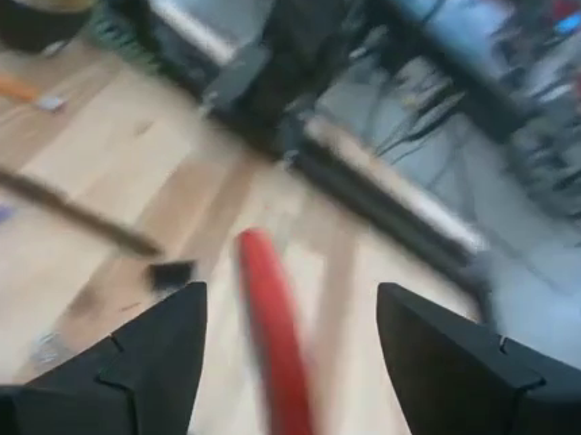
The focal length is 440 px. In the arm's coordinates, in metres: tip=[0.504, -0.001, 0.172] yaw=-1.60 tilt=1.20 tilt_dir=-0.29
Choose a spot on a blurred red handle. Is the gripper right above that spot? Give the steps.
Blurred red handle: pixel (274, 331)
Spot straight below the gripper: (253, 329)
Gap right in the picture ≈ 0.007 m
Gap up in the picture ≈ 0.001 m
Picture right, in the arm's axes = (cos(yaw), sin(yaw)) = (cos(-1.60), sin(-1.60)) = (-0.029, -1.000)
Picture up, in the arm's axes = (-sin(yaw), cos(yaw)) = (1.000, -0.029)
Move = gap right × picture right + gap up × picture up = 0.007 × (-0.029, -1.000) + 0.001 × (1.000, -0.029) = (0.001, -0.007) m
New position = tip + move = (0.504, -0.001) + (0.001, -0.007) = (0.505, -0.008) m
Length of the move = √(0.001² + (-0.007)²) = 0.007 m
Lined up (within 0.02 m)? 0.007 < 0.02, so yes
